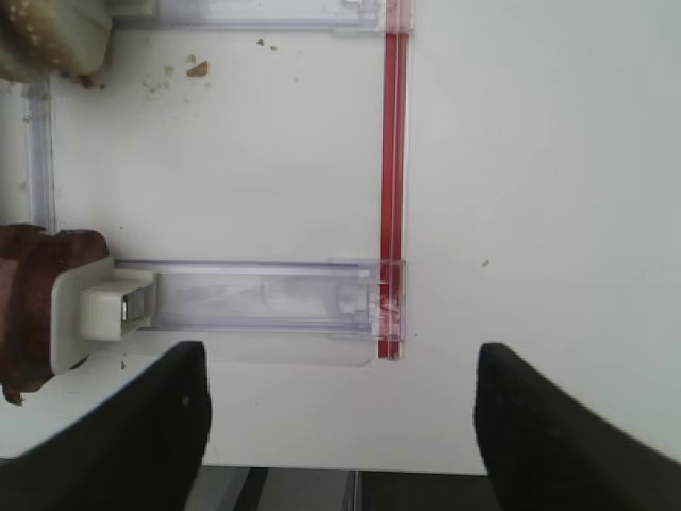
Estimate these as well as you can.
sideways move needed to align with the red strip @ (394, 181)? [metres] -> right 0.025 metres
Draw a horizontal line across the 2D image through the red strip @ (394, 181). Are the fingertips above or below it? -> below
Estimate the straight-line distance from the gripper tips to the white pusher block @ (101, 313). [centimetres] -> 13.0 centimetres
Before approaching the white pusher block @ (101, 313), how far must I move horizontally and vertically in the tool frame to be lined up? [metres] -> left 0.095 metres / down 0.029 metres
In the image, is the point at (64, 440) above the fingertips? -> no
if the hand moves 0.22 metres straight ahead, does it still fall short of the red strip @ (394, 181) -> no
